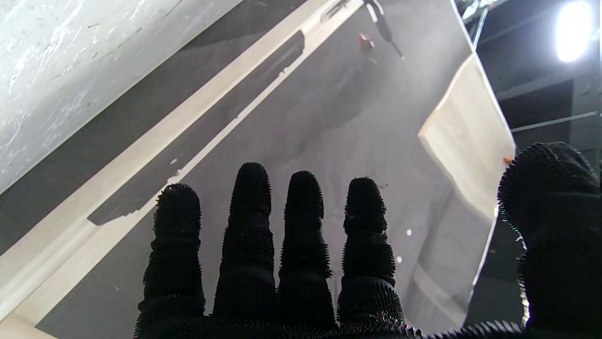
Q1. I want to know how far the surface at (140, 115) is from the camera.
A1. 44 centimetres

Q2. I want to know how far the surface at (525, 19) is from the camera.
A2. 282 centimetres

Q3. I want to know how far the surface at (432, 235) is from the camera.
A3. 85 centimetres

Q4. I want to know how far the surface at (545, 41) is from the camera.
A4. 271 centimetres

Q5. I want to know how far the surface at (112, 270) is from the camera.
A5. 41 centimetres

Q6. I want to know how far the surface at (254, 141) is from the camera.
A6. 56 centimetres

